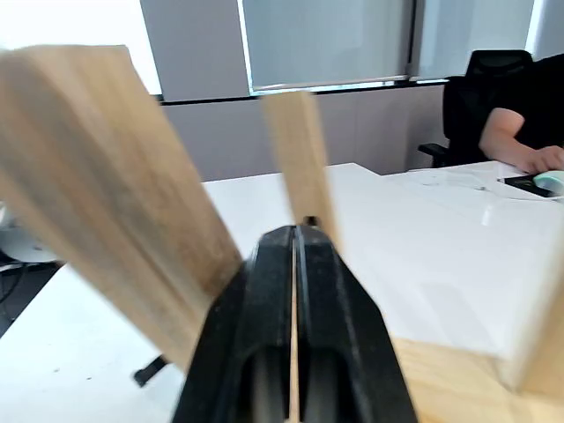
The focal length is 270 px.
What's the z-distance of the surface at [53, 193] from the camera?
6.9 centimeters.

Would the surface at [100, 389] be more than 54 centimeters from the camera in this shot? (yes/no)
No.

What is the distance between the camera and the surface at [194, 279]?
7.5 centimeters.

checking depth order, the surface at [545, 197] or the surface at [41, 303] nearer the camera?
The surface at [41, 303].

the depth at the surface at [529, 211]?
49.9 centimeters.

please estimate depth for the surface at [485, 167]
76.3 centimeters.

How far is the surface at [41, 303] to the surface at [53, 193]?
38.4 centimeters.

